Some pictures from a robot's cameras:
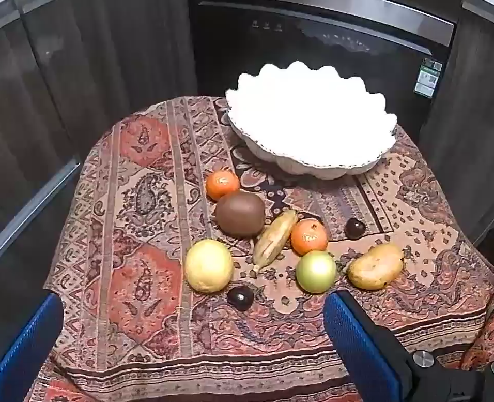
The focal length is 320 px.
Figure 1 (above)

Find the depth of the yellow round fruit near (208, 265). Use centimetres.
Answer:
33.2cm
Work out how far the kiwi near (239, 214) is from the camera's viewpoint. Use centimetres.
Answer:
38.2cm
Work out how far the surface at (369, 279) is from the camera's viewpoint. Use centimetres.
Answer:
34.9cm
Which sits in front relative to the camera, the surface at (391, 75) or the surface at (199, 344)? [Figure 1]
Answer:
The surface at (199, 344)
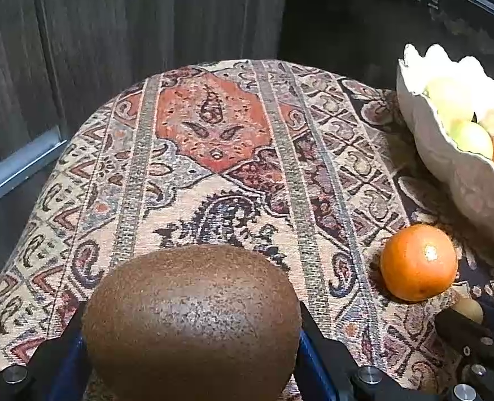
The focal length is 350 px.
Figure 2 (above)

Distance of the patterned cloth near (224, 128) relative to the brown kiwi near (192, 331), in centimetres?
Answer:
20.9cm
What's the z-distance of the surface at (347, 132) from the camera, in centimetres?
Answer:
28.9cm
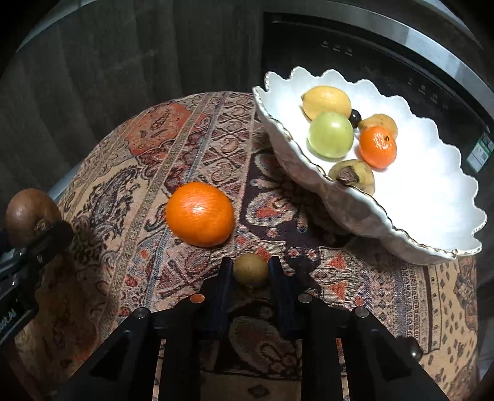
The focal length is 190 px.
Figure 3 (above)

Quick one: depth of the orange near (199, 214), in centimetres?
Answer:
10.7cm
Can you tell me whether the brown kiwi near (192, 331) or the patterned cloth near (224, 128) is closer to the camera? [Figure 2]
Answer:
The brown kiwi
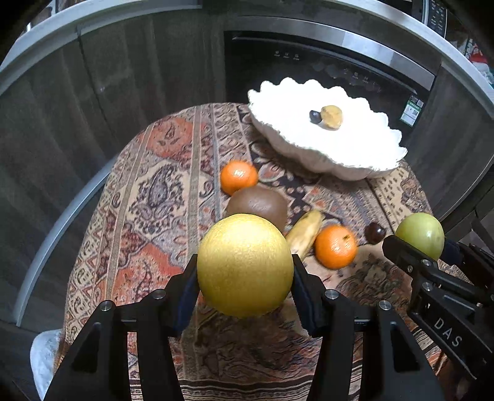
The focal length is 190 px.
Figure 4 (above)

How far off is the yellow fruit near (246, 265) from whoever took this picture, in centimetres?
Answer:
8.4cm
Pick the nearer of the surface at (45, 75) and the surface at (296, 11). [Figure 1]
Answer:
The surface at (45, 75)
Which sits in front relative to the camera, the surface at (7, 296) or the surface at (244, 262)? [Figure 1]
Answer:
The surface at (244, 262)
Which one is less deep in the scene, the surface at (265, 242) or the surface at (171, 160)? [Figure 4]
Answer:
The surface at (265, 242)
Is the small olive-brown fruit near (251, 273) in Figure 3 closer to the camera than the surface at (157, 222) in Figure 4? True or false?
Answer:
True
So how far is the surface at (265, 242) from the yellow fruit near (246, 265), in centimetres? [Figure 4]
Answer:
1.5cm
